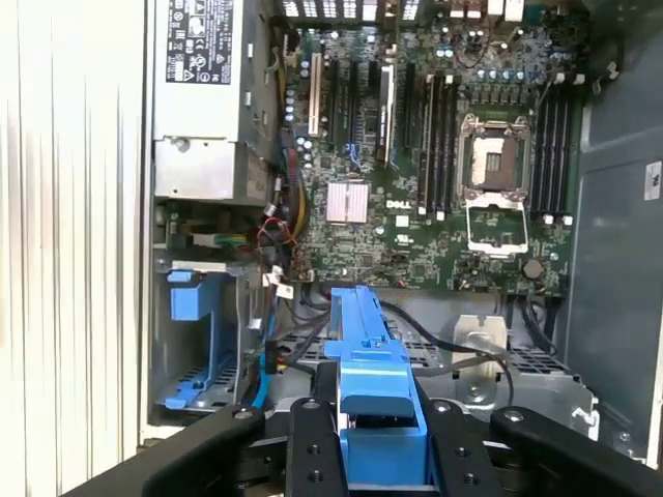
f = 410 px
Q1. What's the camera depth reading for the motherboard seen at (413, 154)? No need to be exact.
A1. 452 mm

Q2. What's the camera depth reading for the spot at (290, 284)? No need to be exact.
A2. 469 mm

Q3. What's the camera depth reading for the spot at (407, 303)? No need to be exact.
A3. 474 mm

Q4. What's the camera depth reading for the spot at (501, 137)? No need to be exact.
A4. 447 mm

